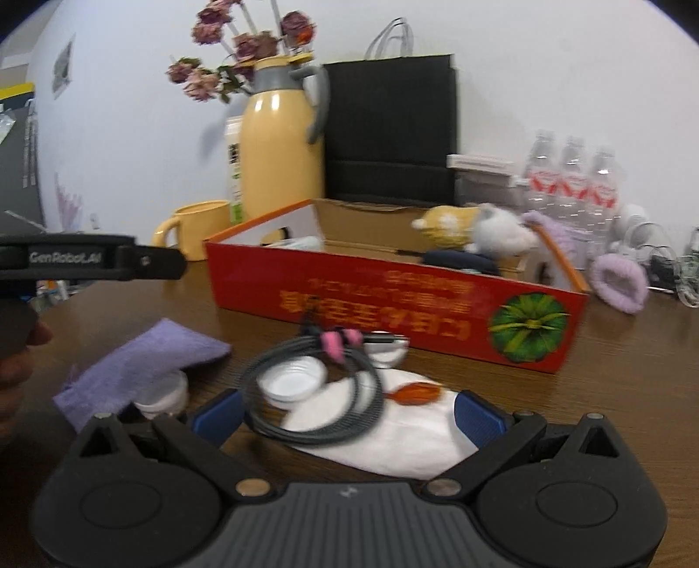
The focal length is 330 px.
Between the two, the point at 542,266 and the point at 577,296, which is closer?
the point at 577,296

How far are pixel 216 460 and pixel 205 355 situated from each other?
0.187 m

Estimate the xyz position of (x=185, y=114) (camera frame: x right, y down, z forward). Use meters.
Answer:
(-0.499, -0.610, 0.753)

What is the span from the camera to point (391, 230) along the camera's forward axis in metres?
0.445

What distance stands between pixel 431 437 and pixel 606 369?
0.194 meters

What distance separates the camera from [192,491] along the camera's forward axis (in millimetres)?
49

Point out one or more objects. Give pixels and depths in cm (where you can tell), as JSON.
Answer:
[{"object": "white lid", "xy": [291, 382], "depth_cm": 19.8}, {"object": "box", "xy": [392, 306], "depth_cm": 24.1}, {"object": "coiled grey cable", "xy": [315, 384]}, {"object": "purple scrunchie", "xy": [620, 284], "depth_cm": 31.1}, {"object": "purple cloth", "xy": [140, 362], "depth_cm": 21.8}, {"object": "white cloth", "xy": [392, 437], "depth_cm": 16.0}]

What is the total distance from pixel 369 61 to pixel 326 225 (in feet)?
1.071

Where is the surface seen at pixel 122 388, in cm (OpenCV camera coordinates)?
(-16.1, 5.2, 18.4)

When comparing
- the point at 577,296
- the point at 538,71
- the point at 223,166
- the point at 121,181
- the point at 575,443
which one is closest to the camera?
the point at 575,443

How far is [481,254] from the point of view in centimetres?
27.2

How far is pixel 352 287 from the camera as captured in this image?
0.245m

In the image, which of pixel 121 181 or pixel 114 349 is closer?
pixel 114 349

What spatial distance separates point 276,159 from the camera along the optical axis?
438 millimetres

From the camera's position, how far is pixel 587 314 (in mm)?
303

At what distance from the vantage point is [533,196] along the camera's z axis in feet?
1.601

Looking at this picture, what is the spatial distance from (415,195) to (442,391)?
0.427 metres

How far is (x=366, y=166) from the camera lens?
538mm
